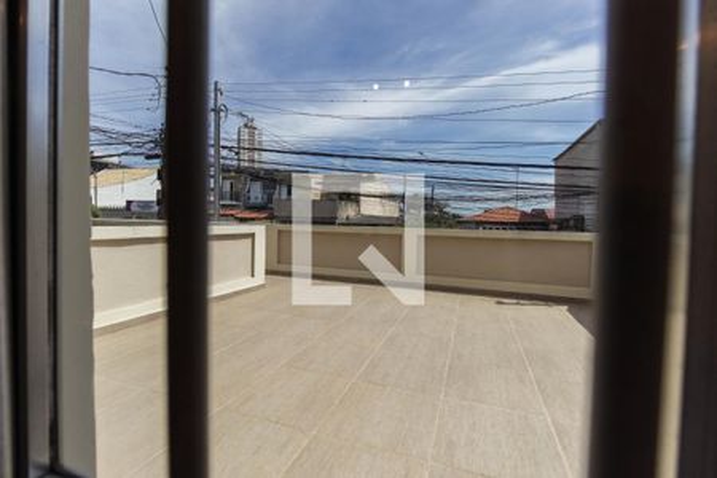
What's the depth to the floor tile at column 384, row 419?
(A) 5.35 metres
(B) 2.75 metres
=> (B) 2.75 metres
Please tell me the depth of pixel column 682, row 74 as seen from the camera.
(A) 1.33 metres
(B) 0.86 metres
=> (A) 1.33 metres
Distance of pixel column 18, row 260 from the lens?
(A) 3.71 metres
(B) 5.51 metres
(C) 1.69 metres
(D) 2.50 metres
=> (C) 1.69 metres
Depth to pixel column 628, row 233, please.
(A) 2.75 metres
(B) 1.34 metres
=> (B) 1.34 metres
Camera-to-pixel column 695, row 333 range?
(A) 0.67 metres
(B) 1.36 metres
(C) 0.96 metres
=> (B) 1.36 metres
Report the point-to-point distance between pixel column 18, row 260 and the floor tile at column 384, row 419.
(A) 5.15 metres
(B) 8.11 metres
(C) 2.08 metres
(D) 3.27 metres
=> (C) 2.08 metres
